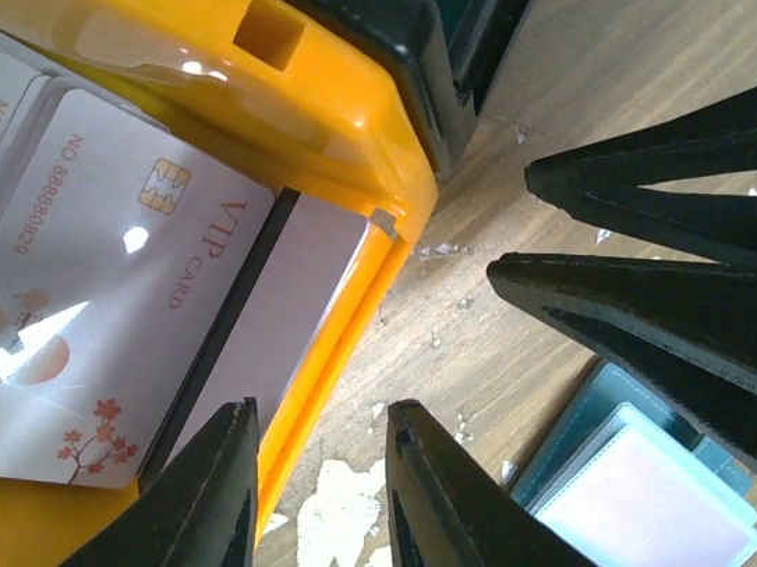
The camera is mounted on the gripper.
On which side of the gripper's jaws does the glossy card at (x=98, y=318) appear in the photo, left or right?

left

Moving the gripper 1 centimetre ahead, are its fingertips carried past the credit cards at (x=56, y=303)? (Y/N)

N

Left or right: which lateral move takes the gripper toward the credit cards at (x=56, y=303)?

left

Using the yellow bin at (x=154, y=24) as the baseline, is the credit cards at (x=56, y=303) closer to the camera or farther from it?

farther

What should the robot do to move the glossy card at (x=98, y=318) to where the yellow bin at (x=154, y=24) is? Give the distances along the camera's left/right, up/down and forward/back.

3.0 centimetres right / 4.2 centimetres up / 6.0 centimetres back

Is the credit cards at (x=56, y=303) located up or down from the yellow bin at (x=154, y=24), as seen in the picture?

down

